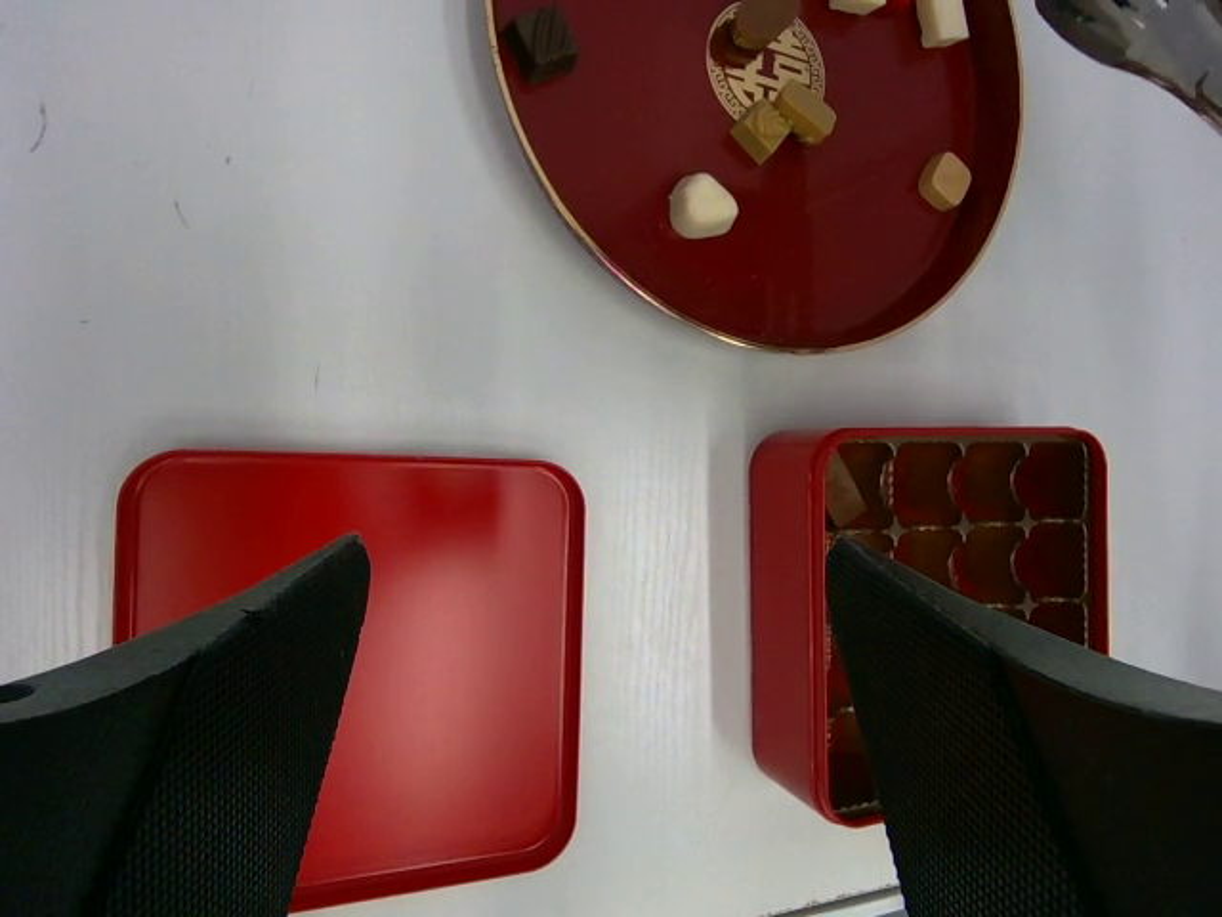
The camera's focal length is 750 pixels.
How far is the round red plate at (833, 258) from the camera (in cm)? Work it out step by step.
Physical size ≈ 14.5 cm
Edges: (754, 63), (754, 344)
Apparent size = 344 - 63 = 281 px
Distance = focal length * physical size / apparent size = 750 * 14.5 / 281 = 38.7 cm
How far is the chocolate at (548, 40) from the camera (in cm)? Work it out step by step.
Physical size ≈ 2.7 cm
Edges: (516, 57), (569, 31)
Apparent size = sqrt((569 - 516)^2 + (57 - 31)^2) = 59 px
Distance = focal length * physical size / apparent size = 750 * 2.7 / 59 = 34.3 cm
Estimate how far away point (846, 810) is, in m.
0.340
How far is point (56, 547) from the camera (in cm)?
27.8
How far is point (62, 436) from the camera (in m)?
0.279
